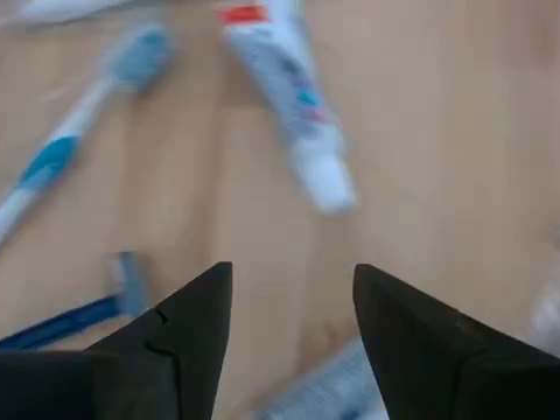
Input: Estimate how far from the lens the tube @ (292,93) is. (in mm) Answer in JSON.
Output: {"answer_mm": 147}
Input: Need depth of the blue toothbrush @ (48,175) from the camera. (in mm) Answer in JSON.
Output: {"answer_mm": 178}
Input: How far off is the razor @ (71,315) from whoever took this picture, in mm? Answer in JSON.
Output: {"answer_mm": 166}
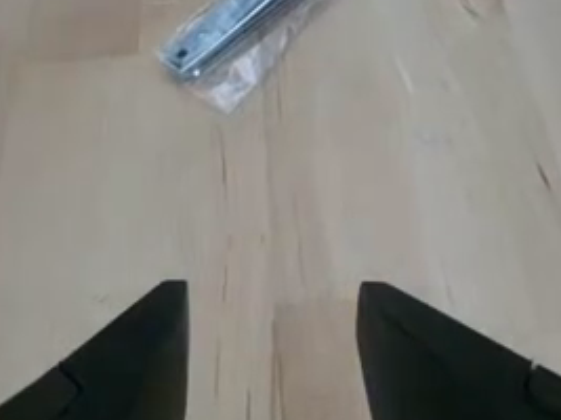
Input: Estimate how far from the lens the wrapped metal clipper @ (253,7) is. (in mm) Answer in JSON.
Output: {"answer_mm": 252}
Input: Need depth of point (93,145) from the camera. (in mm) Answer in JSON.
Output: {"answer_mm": 233}
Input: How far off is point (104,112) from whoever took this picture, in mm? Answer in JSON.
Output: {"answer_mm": 240}
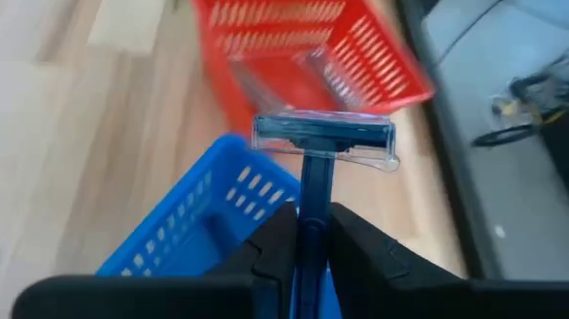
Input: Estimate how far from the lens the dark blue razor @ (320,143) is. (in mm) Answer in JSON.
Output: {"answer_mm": 90}
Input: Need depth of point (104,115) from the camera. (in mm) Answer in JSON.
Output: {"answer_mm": 197}
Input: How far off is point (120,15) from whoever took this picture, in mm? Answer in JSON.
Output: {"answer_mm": 234}
